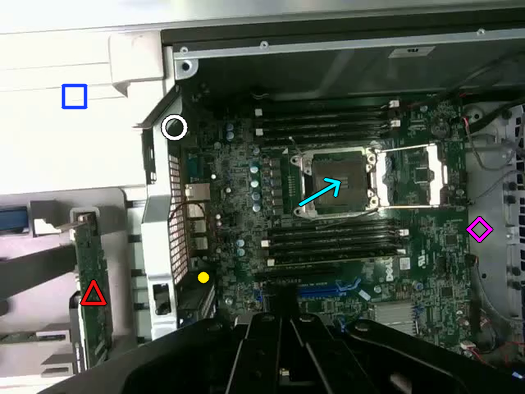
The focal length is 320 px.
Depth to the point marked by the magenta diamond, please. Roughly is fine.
37cm
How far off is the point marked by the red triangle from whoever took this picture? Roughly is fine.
31cm
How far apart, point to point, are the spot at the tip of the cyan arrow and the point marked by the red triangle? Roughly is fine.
27cm
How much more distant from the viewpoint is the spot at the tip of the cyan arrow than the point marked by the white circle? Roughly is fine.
10cm
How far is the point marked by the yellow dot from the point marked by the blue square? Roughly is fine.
25cm
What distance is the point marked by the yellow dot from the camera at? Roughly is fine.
33cm
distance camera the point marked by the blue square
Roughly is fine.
36cm
